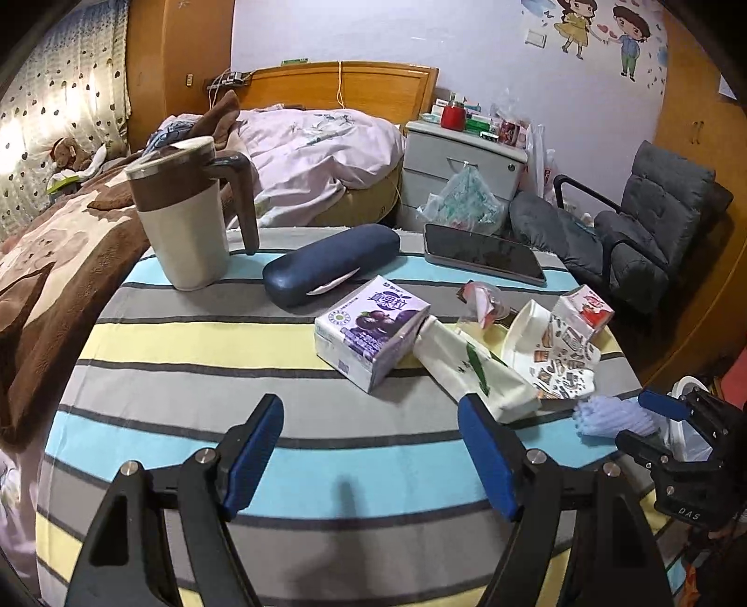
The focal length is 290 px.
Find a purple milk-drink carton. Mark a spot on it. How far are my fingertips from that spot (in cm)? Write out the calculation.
Where the fingertips would meet: at (369, 396), depth: about 13.1 cm
Purple milk-drink carton: at (369, 329), depth: about 17.9 cm
Forward = object depth - fingertip depth = 17.9 - 13.1 = 4.8 cm
Right of the fingertips: about 0.0 cm
Down from the fingertips: about -2.9 cm
Straight-line distance = sqrt(forward^2 + right^2 + down^2) = sqrt(4.8^2 + 0.0^2 + (-2.9)^2) = 5.6 cm
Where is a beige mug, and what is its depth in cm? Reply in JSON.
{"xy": [175, 179], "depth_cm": 16.4}
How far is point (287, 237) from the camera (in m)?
0.298
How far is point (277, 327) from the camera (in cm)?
21.7
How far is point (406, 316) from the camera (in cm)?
19.1
